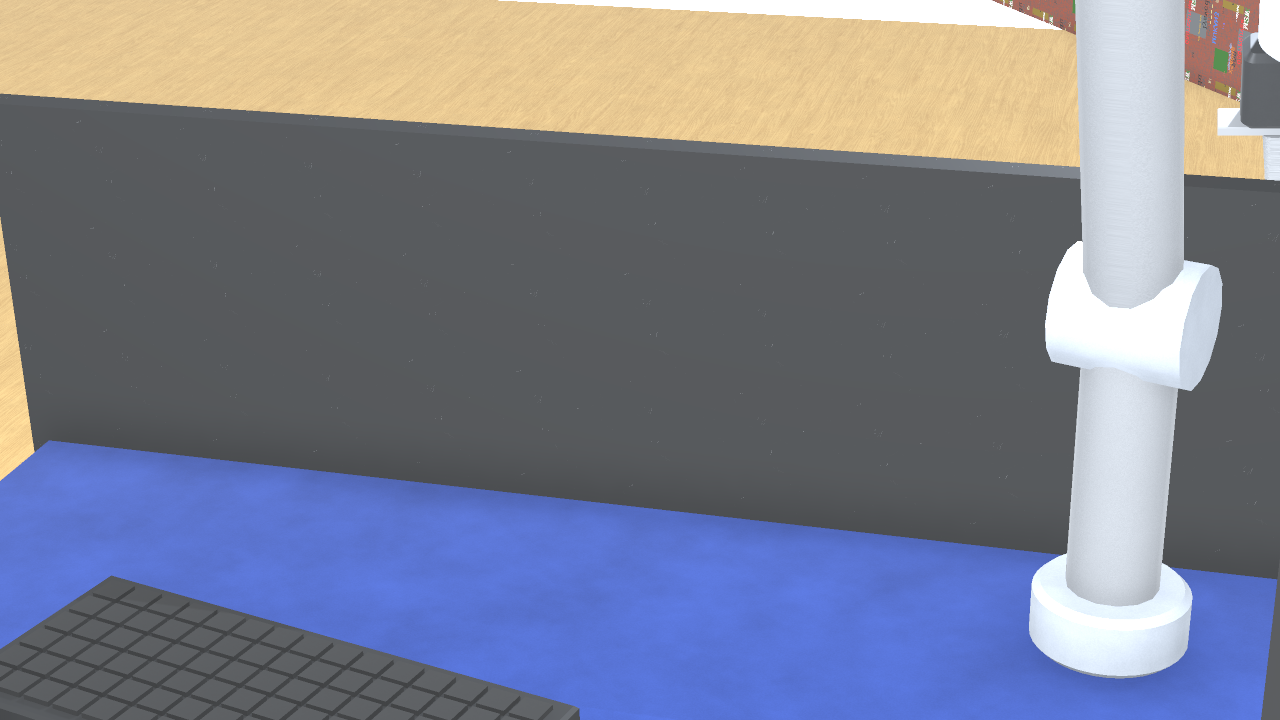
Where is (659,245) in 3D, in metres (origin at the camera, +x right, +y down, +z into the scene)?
(0.011, -0.065, 1.214)

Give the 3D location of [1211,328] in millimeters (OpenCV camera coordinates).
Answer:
(284, -16, 1060)

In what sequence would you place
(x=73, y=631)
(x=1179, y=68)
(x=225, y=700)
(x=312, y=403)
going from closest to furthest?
(x=1179, y=68), (x=225, y=700), (x=73, y=631), (x=312, y=403)

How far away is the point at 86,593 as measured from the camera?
1.17m

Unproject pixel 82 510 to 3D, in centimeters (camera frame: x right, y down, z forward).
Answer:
(-33.8, 9.1, 129.4)

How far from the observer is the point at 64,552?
1245 mm

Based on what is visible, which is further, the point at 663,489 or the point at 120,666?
the point at 663,489

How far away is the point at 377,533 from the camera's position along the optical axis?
1.26 metres

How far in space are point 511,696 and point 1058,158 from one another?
10.941 feet

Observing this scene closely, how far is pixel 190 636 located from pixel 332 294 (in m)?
0.25

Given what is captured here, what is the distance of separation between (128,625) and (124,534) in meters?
0.14

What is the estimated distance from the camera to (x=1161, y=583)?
3.677 feet

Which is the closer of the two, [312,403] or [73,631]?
[73,631]

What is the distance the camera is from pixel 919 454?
1.22m

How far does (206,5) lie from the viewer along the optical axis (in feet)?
17.97

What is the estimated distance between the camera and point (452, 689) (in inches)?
42.18

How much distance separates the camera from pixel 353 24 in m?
5.28

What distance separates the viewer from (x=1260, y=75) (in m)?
1.26

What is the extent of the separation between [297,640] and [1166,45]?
0.53m

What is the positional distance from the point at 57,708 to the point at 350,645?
151 millimetres

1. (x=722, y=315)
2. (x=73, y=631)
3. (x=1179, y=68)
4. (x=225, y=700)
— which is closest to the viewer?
(x=1179, y=68)

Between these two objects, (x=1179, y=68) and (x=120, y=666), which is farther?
(x=120, y=666)

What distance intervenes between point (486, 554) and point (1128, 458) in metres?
0.38
